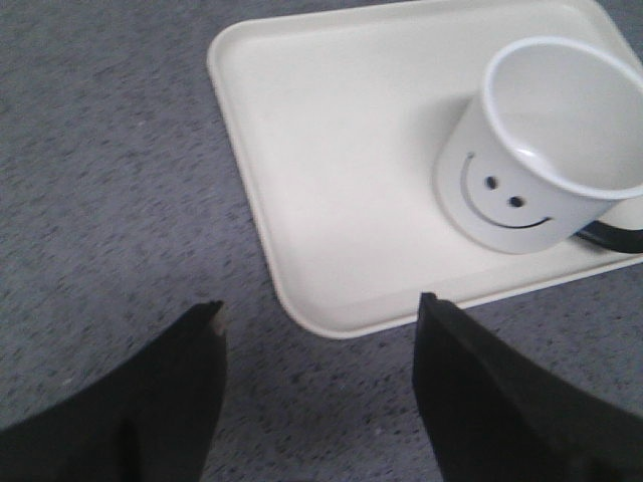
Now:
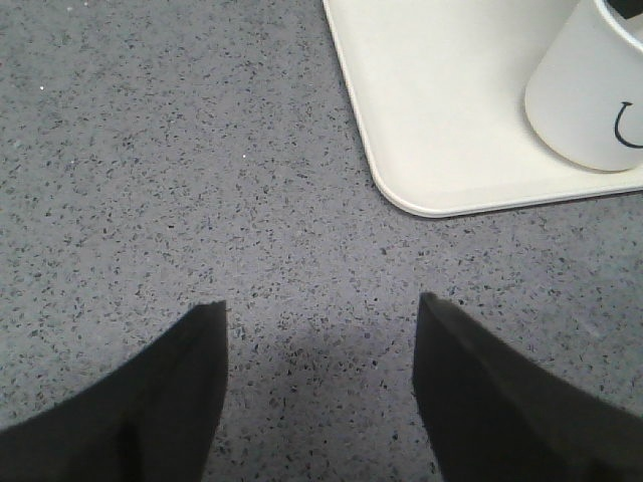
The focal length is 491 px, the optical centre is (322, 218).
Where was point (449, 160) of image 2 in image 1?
[361, 257]
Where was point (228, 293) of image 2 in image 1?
hidden
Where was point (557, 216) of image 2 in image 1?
hidden
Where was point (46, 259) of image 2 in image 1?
out of view
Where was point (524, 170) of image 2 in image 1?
[438, 260]
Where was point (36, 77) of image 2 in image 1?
out of view
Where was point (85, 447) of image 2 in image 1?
on the gripper
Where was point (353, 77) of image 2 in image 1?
[254, 162]
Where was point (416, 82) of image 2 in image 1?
[324, 162]
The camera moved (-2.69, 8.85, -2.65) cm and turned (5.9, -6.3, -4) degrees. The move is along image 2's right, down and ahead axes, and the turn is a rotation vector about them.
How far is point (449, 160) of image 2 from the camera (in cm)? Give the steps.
Same point in image 1: (361, 257)
Lens distortion: small
With the camera's turn undone = (361, 257) rotated by (-5.9, 6.3, 4) degrees = (412, 314)
Parallax in y = 314 - 160 = 154 px
Pixels from centre = 314 - 218 = 96 px
Depth = (focal length * move down - pixels from centre * move ahead) / parallax = (491 * 8.85 - 96 * (-2.65)) / 154 = (4345.35 - (-254.4)) / 154 = 4599.75 / 154 = 29.9 cm
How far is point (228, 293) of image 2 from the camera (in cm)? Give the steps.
Same point in image 1: hidden, so can't triangulate
Depth: about 24.8 cm
